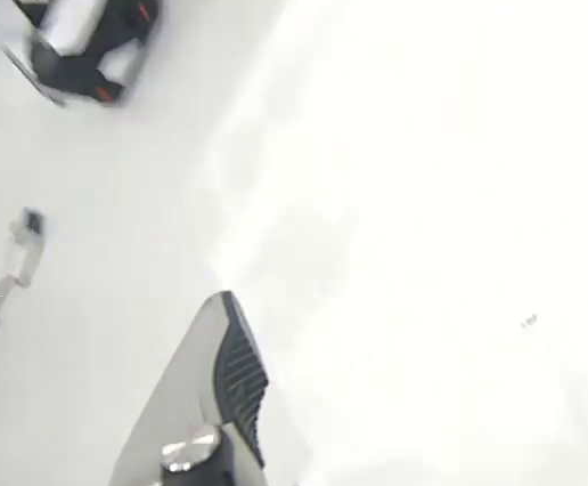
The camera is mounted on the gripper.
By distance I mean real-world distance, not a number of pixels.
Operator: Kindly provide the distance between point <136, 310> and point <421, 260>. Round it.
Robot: approx. 2.3 meters
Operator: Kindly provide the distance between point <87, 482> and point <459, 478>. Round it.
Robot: approx. 2.5 meters
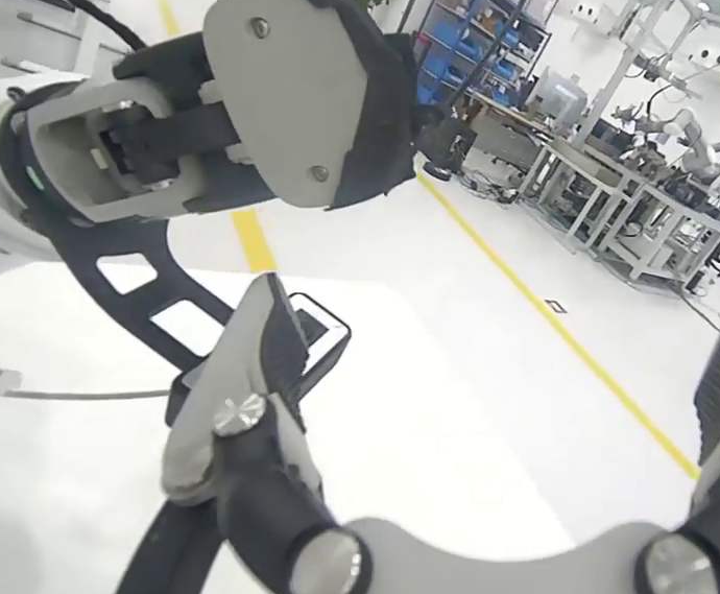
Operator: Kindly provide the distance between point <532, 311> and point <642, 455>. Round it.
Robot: approx. 0.9 meters
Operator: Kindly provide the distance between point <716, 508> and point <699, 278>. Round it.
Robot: approx. 5.0 meters
